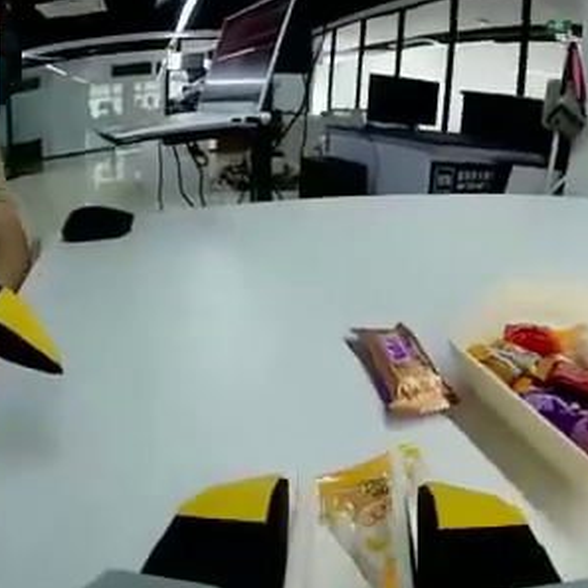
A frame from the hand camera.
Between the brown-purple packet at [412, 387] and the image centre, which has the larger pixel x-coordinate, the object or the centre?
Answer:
the object
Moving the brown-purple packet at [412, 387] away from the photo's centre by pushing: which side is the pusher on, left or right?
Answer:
left
